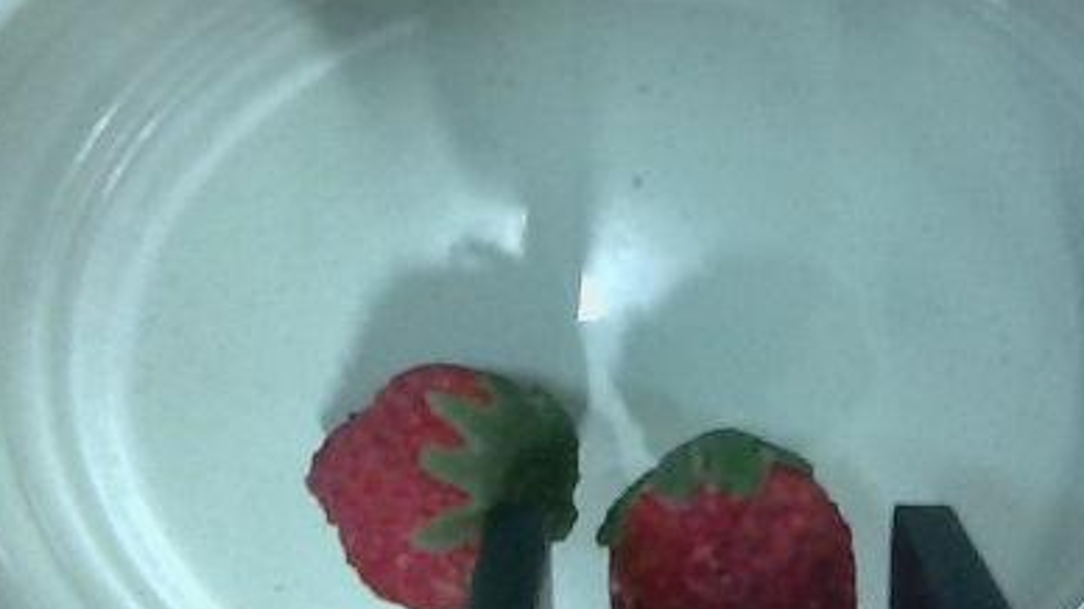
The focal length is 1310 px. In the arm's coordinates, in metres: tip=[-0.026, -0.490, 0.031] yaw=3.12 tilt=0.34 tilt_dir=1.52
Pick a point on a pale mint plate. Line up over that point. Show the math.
Pale mint plate: at (694, 99)
Where the gripper would land: (725, 572)
Offset right in the image: about -0.003 m
Offset up in the image: about 0.053 m
Image right, in the arm's axes = (cos(yaw), sin(yaw)) = (cos(3.12), sin(3.12)) = (-1.000, 0.022)
Image up, in the arm's axes = (-sin(yaw), cos(yaw)) = (-0.022, -1.000)
Move = offset right * image right + offset up * image up = -0.003 * (-1.000, 0.022) + 0.053 * (-0.022, -1.000) = (0.002, -0.053) m
Goal = tip + move = (-0.026, -0.490) + (0.002, -0.053) = (-0.024, -0.543) m
Length of the move = sqrt(0.002^2 + (-0.053)^2) = 0.053 m
Already lined up (within 0.02 m)? 0.053 >= 0.02, so no
